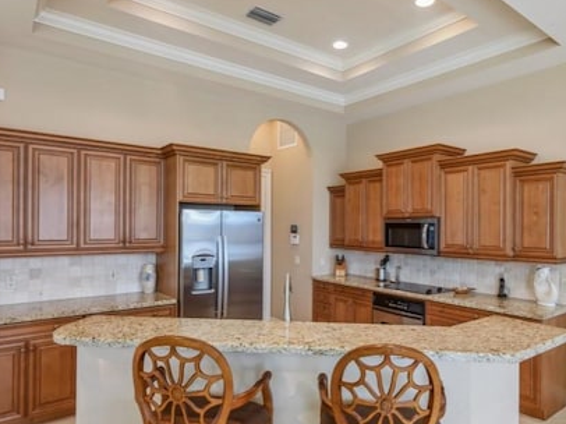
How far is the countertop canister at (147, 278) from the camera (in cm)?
425.6
